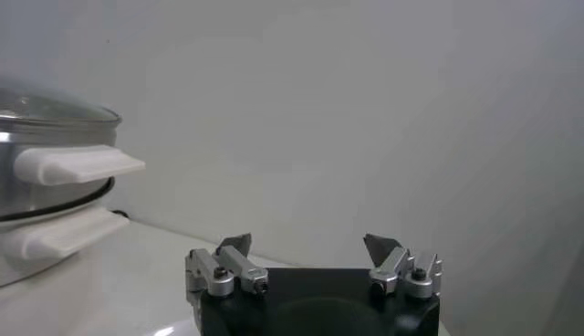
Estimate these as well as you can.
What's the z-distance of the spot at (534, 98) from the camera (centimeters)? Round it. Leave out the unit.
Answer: 48
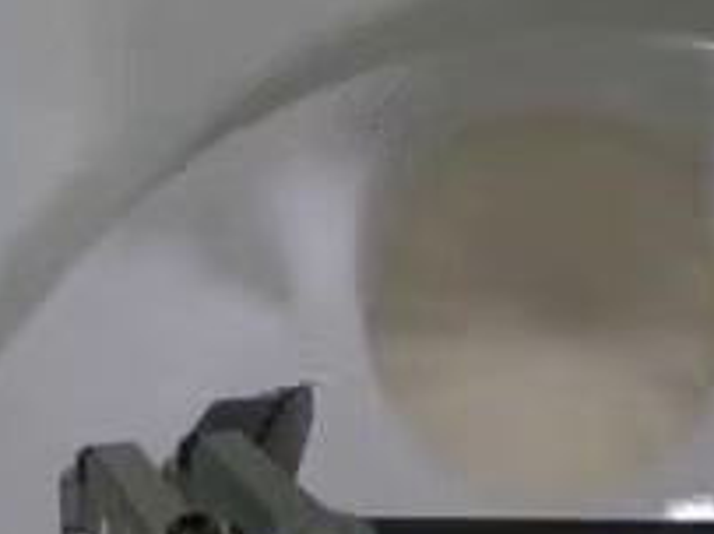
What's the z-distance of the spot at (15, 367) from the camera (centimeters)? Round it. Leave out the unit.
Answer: 26
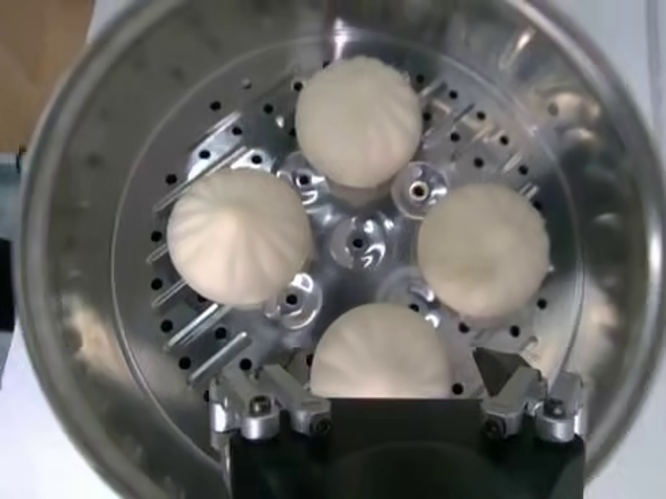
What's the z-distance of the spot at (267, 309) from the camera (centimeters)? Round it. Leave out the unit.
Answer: 27
